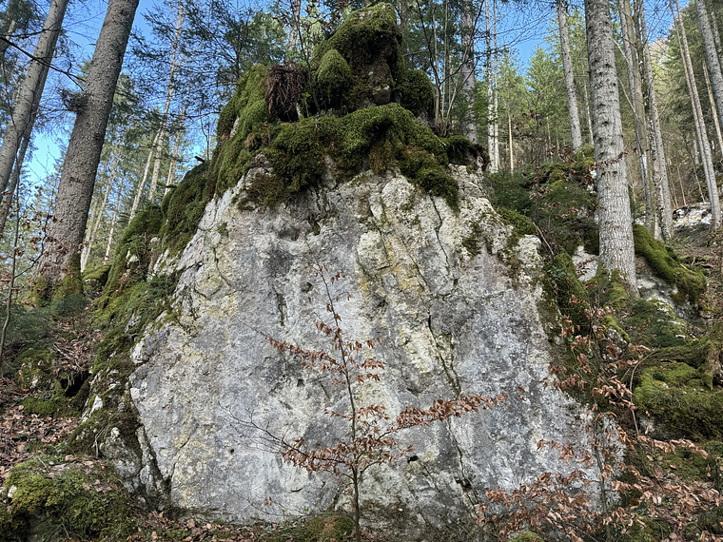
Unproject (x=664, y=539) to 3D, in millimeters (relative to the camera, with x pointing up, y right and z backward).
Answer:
(-2057, 2319, -2889)

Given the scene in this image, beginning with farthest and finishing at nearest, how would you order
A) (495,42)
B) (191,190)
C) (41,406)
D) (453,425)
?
1. (495,42)
2. (191,190)
3. (41,406)
4. (453,425)

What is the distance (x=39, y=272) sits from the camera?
24.9ft

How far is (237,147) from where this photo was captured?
244 inches

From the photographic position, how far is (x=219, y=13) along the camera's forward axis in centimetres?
848

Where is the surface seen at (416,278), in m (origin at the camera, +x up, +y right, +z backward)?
(-0.09, 0.68, -4.72)

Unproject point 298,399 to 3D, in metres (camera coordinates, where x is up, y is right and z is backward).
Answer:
(-1.55, -0.76, -4.55)

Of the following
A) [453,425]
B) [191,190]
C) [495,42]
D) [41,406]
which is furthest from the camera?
[495,42]

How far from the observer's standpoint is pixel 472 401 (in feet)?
11.4

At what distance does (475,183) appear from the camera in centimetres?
516

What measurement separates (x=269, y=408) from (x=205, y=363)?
100 centimetres

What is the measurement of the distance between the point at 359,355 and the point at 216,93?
8.61m

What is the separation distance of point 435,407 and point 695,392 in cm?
326

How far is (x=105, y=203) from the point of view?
24.3 m

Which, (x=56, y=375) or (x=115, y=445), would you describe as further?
(x=56, y=375)

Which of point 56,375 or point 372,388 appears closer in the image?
point 372,388

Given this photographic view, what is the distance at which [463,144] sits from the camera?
570cm

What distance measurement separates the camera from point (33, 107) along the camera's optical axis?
364 inches

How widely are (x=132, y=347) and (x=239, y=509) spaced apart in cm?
254

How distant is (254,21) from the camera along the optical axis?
8.88 metres

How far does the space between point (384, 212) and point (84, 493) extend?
174 inches

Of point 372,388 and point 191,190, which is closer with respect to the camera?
point 372,388

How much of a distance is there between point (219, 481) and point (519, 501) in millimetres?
3163
